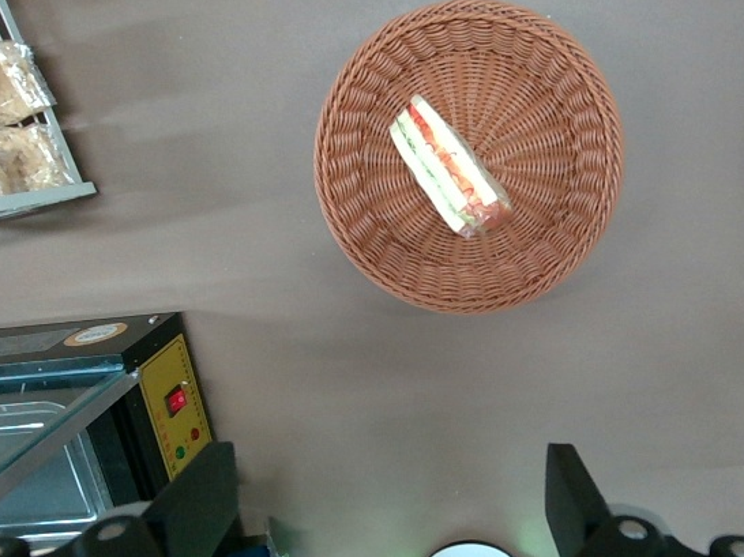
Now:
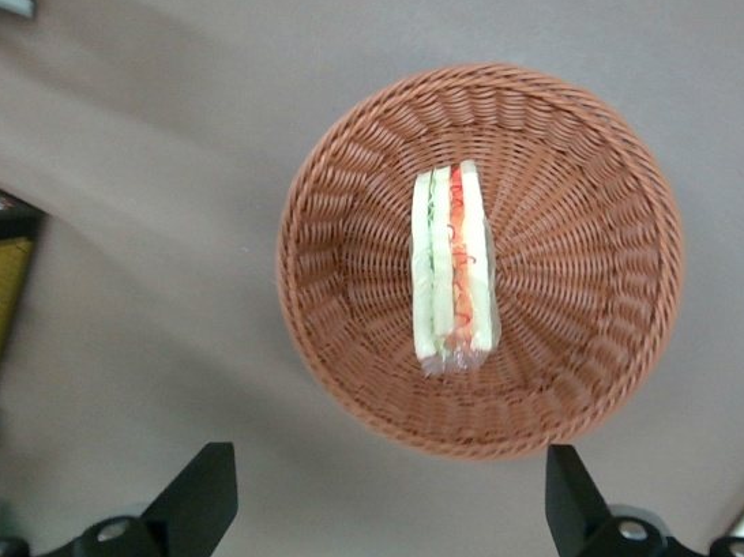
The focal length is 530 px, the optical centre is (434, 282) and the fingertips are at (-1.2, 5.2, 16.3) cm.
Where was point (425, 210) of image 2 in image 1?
[407, 145]
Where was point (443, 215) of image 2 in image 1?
[420, 140]
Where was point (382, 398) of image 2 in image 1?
[461, 289]
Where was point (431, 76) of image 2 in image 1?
[355, 57]
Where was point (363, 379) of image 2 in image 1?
[441, 285]
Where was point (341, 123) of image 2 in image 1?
[320, 126]
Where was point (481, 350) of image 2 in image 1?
[493, 201]
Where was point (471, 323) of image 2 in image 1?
[475, 190]
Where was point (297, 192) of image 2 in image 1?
[322, 188]
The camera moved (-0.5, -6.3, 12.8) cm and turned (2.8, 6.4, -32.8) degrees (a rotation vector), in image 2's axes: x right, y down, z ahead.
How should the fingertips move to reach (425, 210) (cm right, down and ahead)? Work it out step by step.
Same point in image 1: (407, 145)
Lens distortion: small
With the camera's turn undone = (407, 145) rotated by (-2.8, -6.4, 32.8) degrees = (422, 161)
Parallax in y = 161 - 210 = -49 px
Pixels from centre = 161 - 282 = -121 px
Depth = (focal length * move down - pixels from centre * move ahead) / parallax = (530 * (-6.3) - (-121) * 12.8) / (-49) = (-3339 - (-1548.8)) / (-49) = -1790.2 / (-49) = 36.5 cm
Right of the camera = (x - centre x) * depth / focal length = (425 - 434) * 36.5 / 530 = -0.6 cm
Down from the camera = (y - centre y) * depth / focal length = (210 - 282) * 36.5 / 530 = -5.0 cm
Offset = (right, down, depth) - fingertips = (-0.6, -5.0, 36.5) - (-1.2, 5.2, 16.3) = (0.6, -10.2, 20.2) cm
Is that point where the fingertips would close? no
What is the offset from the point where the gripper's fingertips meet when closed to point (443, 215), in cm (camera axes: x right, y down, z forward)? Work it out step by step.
Same point in image 1: (420, 140)
Lens distortion: small
With the camera's turn undone = (420, 140) rotated by (-2.8, -6.4, 32.8) degrees = (436, 164)
Parallax in y = 164 - 215 = -51 px
Pixels from centre = 164 - 282 = -118 px
Depth = (focal length * move down - pixels from centre * move ahead) / parallax = (530 * (-6.3) - (-118) * 12.8) / (-51) = (-3339 - (-1510.4)) / (-51) = -1828.6 / (-51) = 35.9 cm
Right of the camera = (x - centre x) * depth / focal length = (443 - 434) * 35.9 / 530 = 0.6 cm
Down from the camera = (y - centre y) * depth / focal length = (215 - 282) * 35.9 / 530 = -4.5 cm
Offset = (right, down, depth) - fingertips = (0.6, -4.5, 35.9) - (-1.2, 5.2, 16.3) = (1.8, -9.7, 19.6) cm
Is that point where the fingertips would close? no
